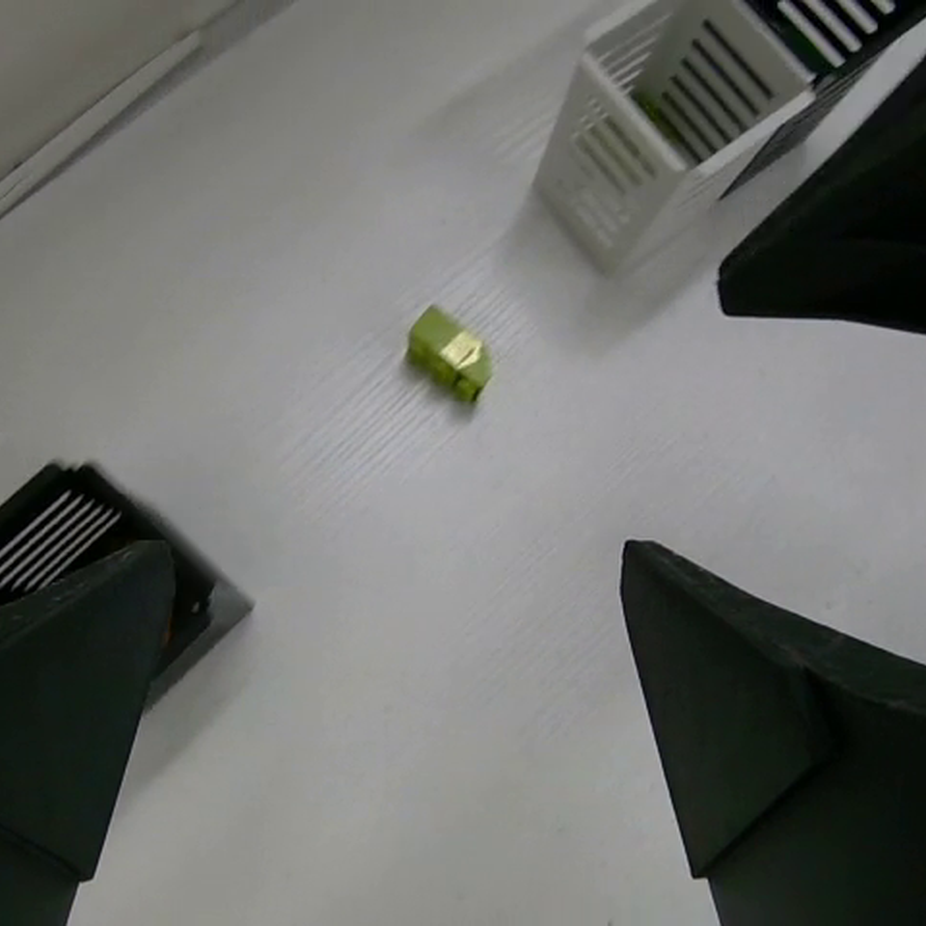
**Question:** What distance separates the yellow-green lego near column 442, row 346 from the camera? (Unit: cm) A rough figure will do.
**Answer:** ~38 cm

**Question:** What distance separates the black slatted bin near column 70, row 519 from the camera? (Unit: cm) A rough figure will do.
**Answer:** ~32 cm

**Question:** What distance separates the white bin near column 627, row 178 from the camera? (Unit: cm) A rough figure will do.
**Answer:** ~35 cm

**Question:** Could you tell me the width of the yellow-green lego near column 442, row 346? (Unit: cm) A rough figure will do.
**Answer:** ~3 cm

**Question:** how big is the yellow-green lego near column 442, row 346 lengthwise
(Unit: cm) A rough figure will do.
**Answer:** ~5 cm

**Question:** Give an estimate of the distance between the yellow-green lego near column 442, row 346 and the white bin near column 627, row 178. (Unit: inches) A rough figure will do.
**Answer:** ~5 in

